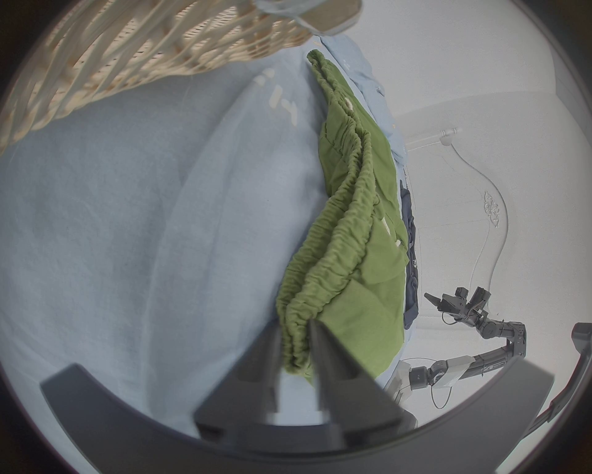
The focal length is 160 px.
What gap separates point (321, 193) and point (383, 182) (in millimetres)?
111

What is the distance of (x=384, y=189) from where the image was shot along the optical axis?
186 mm

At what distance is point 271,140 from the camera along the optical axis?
0.315 feet

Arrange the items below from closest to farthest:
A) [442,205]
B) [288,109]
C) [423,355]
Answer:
[288,109] < [423,355] < [442,205]

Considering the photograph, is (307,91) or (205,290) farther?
(307,91)

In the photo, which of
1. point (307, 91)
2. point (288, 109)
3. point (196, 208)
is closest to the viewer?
point (196, 208)

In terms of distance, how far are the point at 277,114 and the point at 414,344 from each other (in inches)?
45.11

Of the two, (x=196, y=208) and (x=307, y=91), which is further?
(x=307, y=91)

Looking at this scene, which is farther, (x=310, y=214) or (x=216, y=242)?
(x=310, y=214)

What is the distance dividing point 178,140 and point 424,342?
116.3 cm

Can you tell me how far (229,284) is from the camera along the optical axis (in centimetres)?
7.0

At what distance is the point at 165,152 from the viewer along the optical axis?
5.0cm

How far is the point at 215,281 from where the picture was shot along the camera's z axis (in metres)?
0.064

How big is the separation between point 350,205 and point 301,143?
2.76 inches

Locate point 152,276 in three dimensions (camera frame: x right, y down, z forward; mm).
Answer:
(-53, 15, 45)

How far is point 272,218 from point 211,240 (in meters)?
0.038

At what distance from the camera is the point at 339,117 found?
11.5cm

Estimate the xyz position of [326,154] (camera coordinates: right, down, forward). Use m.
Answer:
(0.027, -0.073, 0.131)

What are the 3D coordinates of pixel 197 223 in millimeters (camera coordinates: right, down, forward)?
(-41, -6, 61)

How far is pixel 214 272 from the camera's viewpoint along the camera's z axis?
0.065 meters

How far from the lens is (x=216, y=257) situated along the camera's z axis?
6.6cm

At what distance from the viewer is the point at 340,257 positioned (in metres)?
0.087

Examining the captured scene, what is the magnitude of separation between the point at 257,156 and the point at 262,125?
2.5cm
